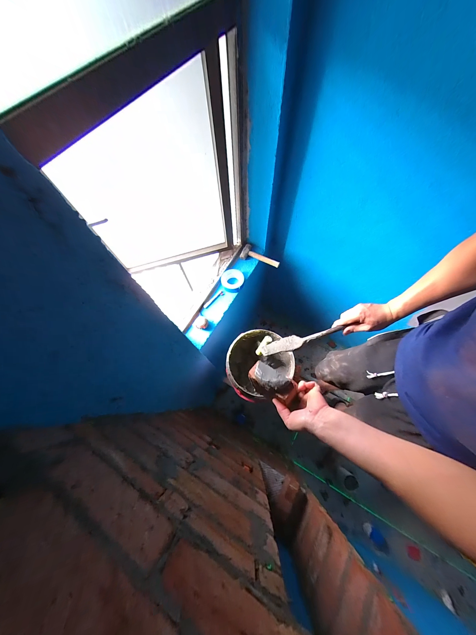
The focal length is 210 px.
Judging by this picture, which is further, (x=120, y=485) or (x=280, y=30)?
(x=280, y=30)

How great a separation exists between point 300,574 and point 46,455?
3.307 ft

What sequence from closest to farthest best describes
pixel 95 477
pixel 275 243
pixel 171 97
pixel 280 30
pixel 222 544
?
pixel 95 477
pixel 222 544
pixel 171 97
pixel 280 30
pixel 275 243

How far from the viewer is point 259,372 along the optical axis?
46.9cm

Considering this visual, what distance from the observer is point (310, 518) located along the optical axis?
89.0 cm

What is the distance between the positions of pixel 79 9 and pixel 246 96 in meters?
0.558

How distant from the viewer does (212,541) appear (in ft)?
1.096

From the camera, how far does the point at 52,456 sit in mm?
291

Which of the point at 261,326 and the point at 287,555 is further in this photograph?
the point at 261,326

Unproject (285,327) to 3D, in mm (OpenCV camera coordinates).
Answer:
(497, 109, 2175)

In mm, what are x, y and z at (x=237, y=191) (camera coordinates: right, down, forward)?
(-2, -672, 1107)

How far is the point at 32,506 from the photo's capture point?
0.217 m

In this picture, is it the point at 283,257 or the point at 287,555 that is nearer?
the point at 287,555

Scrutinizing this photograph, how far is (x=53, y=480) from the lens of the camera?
0.854 ft

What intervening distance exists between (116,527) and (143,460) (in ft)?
0.619

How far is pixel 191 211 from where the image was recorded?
1.186 metres

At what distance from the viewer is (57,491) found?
25.1cm

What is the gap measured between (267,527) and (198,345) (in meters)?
0.741

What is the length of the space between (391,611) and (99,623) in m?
0.644

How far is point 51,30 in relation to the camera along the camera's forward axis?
460 millimetres

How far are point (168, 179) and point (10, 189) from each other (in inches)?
33.53

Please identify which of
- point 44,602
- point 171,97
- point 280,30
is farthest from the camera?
point 280,30

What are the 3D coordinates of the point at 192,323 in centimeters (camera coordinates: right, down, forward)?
(-24.3, 3.2, 110.3)
